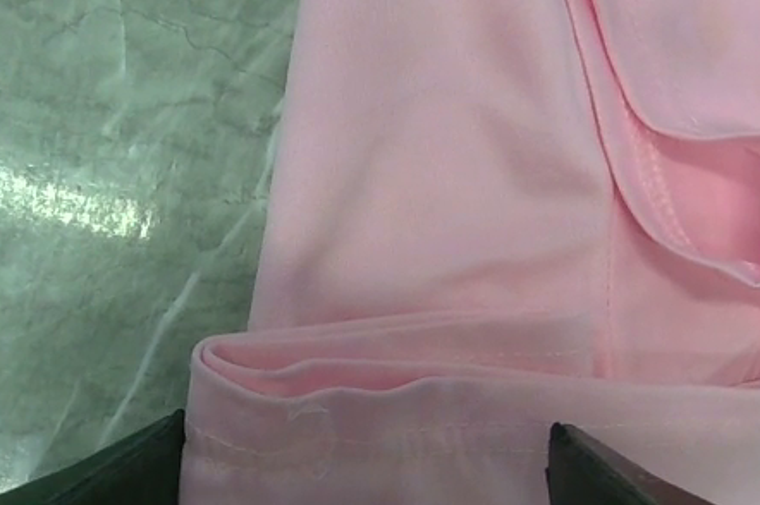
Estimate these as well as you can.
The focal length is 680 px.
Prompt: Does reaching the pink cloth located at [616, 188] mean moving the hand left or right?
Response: Right

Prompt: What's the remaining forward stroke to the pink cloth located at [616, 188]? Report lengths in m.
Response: 0.073 metres

